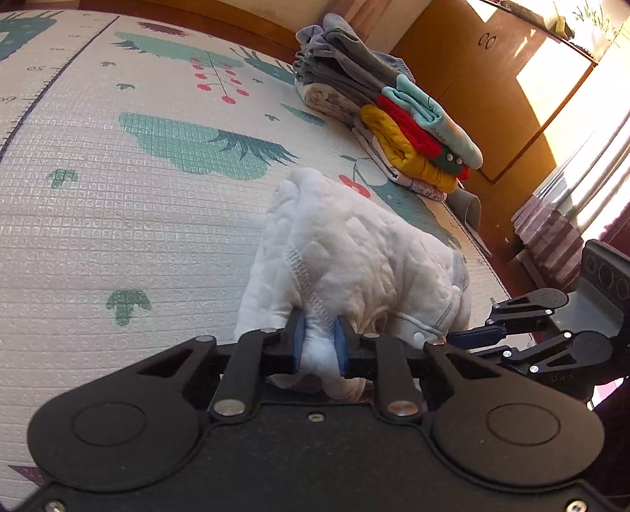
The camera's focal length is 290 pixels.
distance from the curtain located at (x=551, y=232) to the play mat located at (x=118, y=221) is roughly 1005 mm
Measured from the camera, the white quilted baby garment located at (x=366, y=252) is 168 mm away.
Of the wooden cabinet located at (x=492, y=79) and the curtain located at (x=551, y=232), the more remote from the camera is the wooden cabinet.
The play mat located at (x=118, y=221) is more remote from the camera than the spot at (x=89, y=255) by 27 mm.
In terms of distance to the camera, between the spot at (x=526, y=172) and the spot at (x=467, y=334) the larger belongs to the spot at (x=526, y=172).
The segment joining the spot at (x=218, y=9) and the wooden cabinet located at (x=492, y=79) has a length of 1381 mm.
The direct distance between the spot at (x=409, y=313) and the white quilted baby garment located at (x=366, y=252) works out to 58 mm.
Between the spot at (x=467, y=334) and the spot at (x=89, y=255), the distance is 283 mm.
